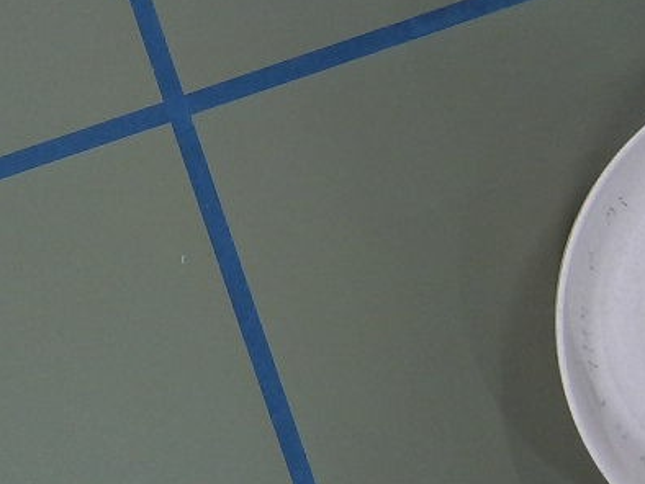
Q1. Tell me how far into the scene pixel (505,236) sits, measured from the camera. In centimetres, please. Tell me briefly.
A1. The distance between the lens and pixel (505,236) is 36.8 centimeters.

Q2. Tell me how far into the scene pixel (315,98) sits, measured from the camera. In centimetres, please. Tell me briefly.
A2. The distance between the lens and pixel (315,98) is 35.4 centimeters.

Q3. Tell me how far into the scene pixel (526,218) sits, measured from the camera. In centimetres, please. Tell me briefly.
A3. The distance between the lens and pixel (526,218) is 36.8 centimeters.

Q4. Tell me how far into the scene pixel (267,347) sits, measured from the camera. In centimetres, please. Tell me briefly.
A4. The distance between the lens and pixel (267,347) is 36.0 centimeters.

Q5. Tell me how far into the scene pixel (359,35) sits, measured from the camera. In centimetres, please. Tell me briefly.
A5. The distance between the lens and pixel (359,35) is 35.4 centimeters.

Q6. Tell me how far into the scene pixel (123,450) sits, measured from the camera. In centimetres, please. Tell me briefly.
A6. The distance between the lens and pixel (123,450) is 35.7 centimeters.

Q7. What is the distance between the camera and pixel (130,134) (centimetres)? Tell me briefly.
A7. Along the camera's viewing axis, pixel (130,134) is 34.7 centimeters out.

